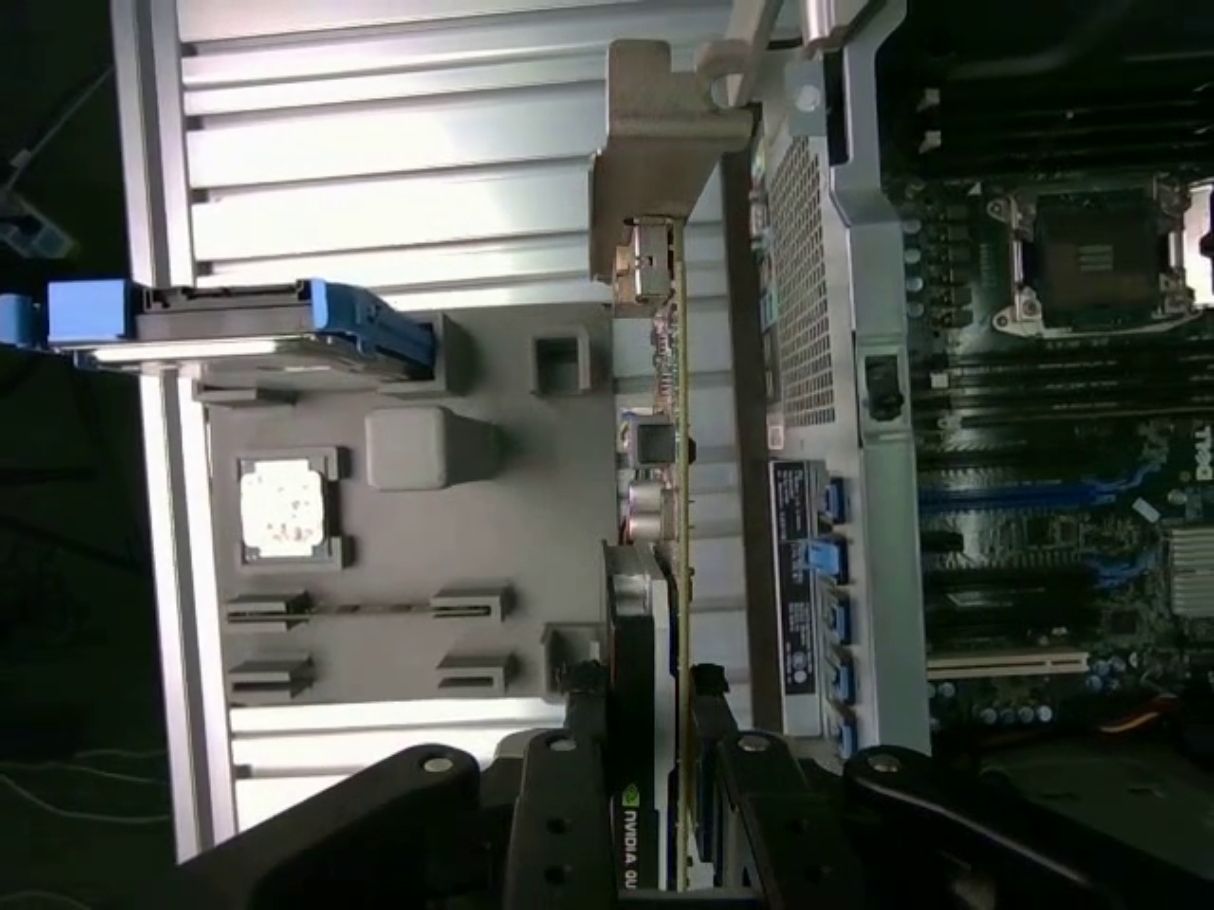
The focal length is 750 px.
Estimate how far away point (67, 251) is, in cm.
126.5
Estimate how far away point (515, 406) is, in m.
0.396
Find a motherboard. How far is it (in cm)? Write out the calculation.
Position in the image: (1059, 294)
Edge pixels: (1048, 177), (1070, 722)
Apparent size = √((1070 − 1048)² + (722 − 177)²) = 545 px
Physical size ≈ 27.1 cm
Depth = focal length × physical size / apparent size = 750 × 27.1 / 545 = 37.3 cm
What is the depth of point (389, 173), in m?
0.401
